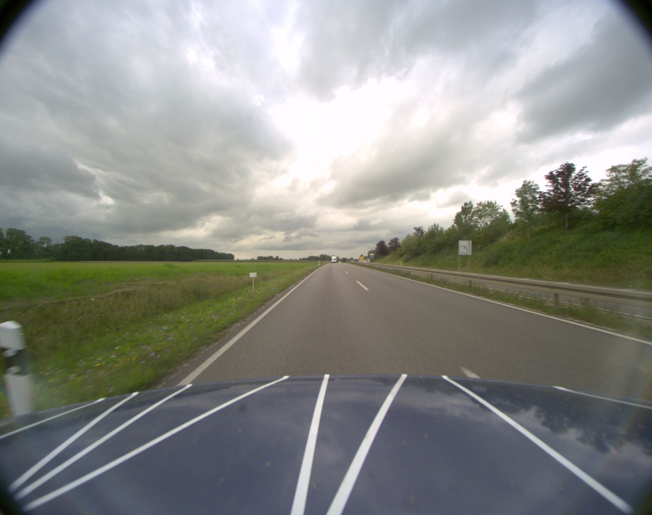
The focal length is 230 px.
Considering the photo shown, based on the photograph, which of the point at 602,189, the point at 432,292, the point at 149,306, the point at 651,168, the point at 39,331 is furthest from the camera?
the point at 602,189

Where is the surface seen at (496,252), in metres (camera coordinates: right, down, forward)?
(21.47, -0.96, 28.99)

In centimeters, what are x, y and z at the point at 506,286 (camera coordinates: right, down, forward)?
(628, 93, 803)

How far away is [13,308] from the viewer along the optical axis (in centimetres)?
523

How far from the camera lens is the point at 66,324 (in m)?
5.30

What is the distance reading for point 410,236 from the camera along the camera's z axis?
6532 centimetres

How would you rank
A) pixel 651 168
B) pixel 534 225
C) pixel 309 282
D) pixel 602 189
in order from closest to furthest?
pixel 309 282 < pixel 651 168 < pixel 602 189 < pixel 534 225

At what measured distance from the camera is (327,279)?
17.2 meters

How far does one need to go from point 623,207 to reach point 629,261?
586cm

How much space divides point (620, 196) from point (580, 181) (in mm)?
6849

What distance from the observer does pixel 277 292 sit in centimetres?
1093

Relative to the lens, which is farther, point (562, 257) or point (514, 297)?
point (562, 257)

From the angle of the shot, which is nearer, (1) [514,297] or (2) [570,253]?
(1) [514,297]

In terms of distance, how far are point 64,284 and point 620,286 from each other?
28.6 metres

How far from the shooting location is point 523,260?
81.4 ft

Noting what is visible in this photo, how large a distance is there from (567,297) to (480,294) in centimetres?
379

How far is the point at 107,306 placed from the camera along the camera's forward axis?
6.66m

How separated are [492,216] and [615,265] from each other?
73.8 feet

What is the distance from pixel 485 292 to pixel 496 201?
36.3m

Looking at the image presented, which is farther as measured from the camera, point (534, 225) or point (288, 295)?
point (534, 225)

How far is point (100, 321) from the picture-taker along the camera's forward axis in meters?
6.00

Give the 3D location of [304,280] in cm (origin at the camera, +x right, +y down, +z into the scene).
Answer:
(-178, 157, 1762)

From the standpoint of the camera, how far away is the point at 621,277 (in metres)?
15.7
